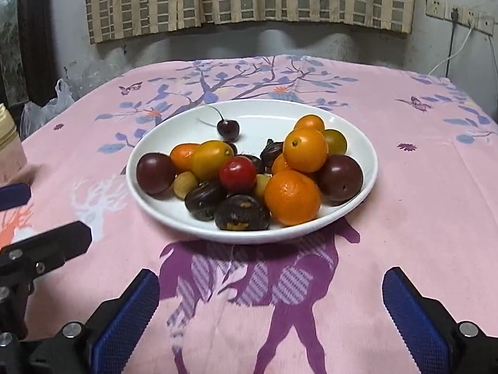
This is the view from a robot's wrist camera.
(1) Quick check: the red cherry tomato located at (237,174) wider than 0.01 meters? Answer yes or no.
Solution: yes
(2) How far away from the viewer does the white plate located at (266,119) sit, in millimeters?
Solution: Somewhere near 372 millimeters.
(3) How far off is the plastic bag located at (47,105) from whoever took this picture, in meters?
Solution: Its depth is about 0.96 meters.
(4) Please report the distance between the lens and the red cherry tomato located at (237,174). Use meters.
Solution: The camera is 0.22 meters from the red cherry tomato located at (237,174).
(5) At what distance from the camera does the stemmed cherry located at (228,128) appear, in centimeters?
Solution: Somewhere near 33 centimeters.
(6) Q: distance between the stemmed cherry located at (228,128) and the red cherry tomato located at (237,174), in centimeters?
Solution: Somewhere around 13 centimeters.
